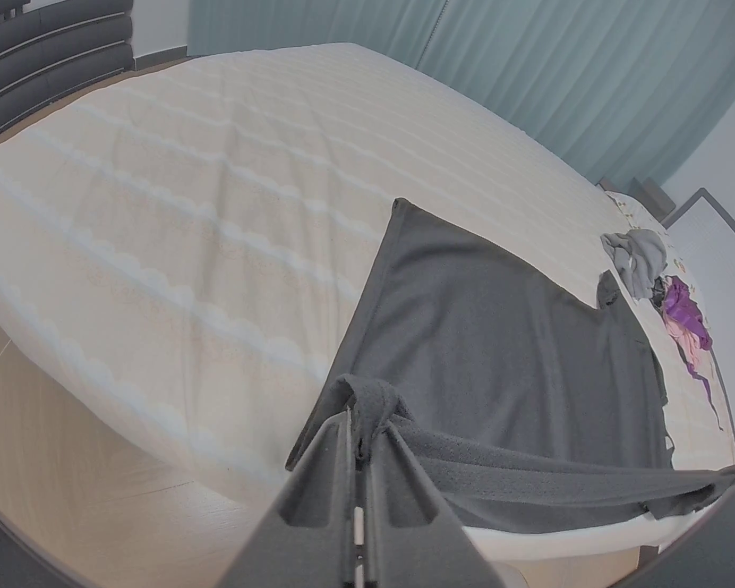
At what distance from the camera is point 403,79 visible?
0.781m

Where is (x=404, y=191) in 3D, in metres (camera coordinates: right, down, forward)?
(0.049, -0.134, 0.348)

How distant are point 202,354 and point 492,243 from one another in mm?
345

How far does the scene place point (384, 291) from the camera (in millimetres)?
242

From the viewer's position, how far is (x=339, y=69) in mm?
612

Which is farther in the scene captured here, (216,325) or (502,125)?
(502,125)

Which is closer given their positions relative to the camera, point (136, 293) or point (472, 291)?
point (136, 293)

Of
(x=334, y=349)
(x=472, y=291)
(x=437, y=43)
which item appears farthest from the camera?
(x=437, y=43)

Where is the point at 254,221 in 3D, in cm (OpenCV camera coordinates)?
(-10.2, -6.5, 23.3)

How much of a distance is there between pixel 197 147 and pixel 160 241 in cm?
14.7

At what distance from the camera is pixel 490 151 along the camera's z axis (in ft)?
2.008

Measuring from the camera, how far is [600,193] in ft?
3.563

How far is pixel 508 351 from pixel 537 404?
59 millimetres

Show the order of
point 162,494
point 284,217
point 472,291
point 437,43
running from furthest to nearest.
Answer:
point 437,43
point 162,494
point 472,291
point 284,217

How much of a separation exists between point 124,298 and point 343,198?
0.229 metres

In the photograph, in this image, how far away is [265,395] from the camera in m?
0.167

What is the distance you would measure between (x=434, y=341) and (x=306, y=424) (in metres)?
0.123

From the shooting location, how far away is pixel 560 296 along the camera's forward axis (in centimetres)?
34.8

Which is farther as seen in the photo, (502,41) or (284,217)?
(502,41)

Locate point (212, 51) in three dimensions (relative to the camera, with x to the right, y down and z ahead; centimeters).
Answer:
(-113.0, -176.8, 141.7)

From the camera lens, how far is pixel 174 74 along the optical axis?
13.33 inches

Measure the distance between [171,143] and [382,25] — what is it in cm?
154.6

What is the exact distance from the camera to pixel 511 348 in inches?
10.27
